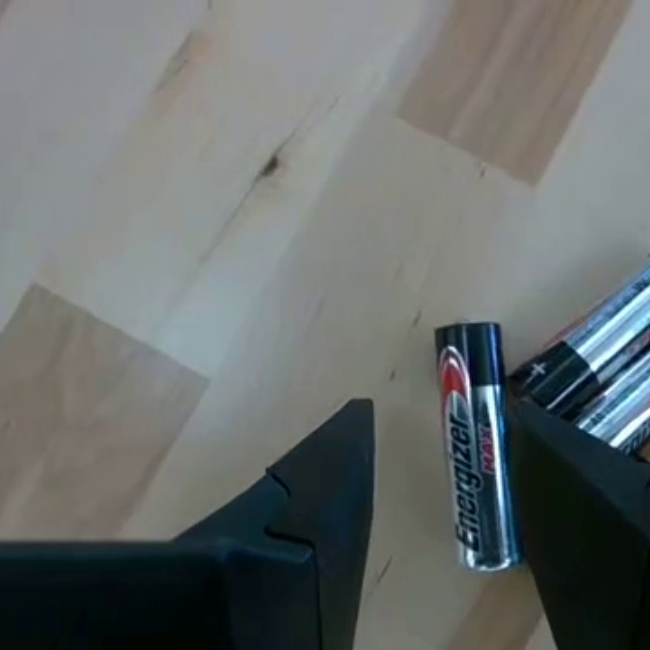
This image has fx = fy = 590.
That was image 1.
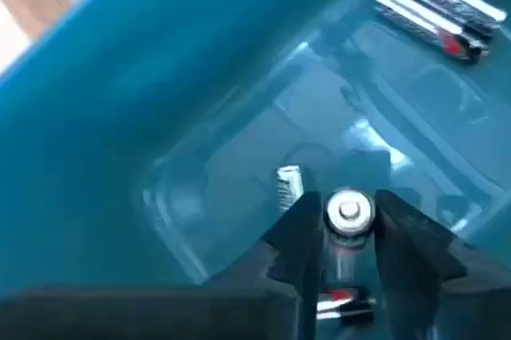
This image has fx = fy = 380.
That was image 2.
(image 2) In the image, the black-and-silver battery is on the right.
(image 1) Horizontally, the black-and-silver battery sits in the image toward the right.
